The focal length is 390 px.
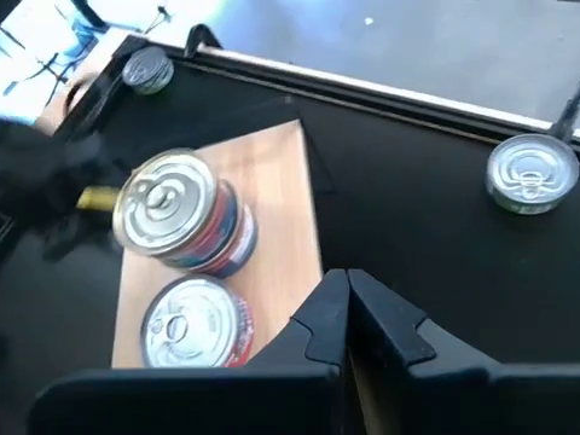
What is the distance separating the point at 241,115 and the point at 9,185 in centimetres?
34.7

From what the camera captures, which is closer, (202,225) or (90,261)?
(202,225)

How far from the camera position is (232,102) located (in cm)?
66.2

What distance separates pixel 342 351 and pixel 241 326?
256 mm

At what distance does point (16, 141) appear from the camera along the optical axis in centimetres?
38.9

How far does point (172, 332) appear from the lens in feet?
1.02

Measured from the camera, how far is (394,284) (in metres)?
0.45

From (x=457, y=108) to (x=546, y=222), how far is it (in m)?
0.19

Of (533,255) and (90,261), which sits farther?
(90,261)

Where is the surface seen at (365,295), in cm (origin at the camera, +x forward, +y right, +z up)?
(8.4, 1.6, -1.7)

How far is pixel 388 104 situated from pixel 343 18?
1.46m

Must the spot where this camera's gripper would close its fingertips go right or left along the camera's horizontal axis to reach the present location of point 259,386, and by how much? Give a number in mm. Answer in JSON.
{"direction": "left", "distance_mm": 19}

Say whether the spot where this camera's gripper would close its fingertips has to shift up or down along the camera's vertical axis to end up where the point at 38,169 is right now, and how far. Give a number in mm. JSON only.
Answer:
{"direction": "up", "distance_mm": 66}

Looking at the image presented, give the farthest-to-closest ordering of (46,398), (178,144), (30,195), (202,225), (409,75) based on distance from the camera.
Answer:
(409,75), (178,144), (30,195), (202,225), (46,398)

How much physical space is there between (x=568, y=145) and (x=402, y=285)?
243 mm

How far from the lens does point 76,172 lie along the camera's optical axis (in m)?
0.43

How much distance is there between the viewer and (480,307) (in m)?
0.40

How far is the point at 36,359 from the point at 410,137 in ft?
2.00

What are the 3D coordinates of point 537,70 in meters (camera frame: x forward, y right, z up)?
(1.343, 0.879, 0.523)

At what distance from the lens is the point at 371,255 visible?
0.47 m

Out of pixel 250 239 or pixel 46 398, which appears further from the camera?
pixel 250 239

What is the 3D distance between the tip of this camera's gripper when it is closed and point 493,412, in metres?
0.07

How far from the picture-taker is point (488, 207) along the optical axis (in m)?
0.44

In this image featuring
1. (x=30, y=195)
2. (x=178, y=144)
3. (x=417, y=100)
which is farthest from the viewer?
(x=178, y=144)

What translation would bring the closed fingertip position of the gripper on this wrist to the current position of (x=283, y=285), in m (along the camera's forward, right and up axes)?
(0.219, -0.021, -0.038)

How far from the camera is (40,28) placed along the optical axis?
8.153ft

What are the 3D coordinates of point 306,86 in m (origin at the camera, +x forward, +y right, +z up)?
(0.609, 0.026, 0.203)
